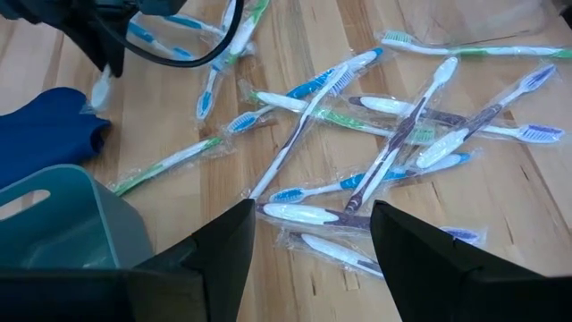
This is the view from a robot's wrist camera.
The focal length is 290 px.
Could you work out the full three-part move from my fingertips to the teal bin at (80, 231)? I need it in centimetres.

20.6 to the left; 10.2 down; 13.6 forward

